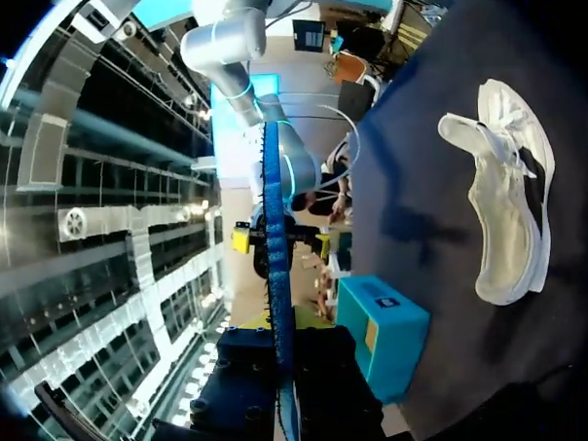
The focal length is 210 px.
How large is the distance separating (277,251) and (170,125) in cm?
639.3

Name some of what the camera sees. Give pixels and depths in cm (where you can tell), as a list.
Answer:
- insole [274, 282]: 7.1 cm
- shoe [505, 204]

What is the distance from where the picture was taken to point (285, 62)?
193.3 cm

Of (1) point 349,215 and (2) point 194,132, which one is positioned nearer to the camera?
(1) point 349,215

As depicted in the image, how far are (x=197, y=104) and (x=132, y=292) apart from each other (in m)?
5.799

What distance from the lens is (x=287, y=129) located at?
51.7cm

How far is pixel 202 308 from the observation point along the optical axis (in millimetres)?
5570

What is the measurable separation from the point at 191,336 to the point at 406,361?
6227 mm

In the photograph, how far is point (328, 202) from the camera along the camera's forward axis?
181.1cm

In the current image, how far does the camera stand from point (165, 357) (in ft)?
11.098

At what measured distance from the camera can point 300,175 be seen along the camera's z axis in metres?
0.467

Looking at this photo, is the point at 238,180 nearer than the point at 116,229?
Yes

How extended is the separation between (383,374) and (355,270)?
610 mm

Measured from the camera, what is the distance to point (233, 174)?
1998 mm

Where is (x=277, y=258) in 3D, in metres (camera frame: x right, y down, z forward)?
(-0.006, 0.014, 0.073)

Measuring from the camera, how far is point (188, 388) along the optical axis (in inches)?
134.43

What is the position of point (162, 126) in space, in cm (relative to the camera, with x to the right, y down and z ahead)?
(-352.5, -259.3, 430.1)

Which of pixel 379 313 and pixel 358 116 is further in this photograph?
pixel 358 116
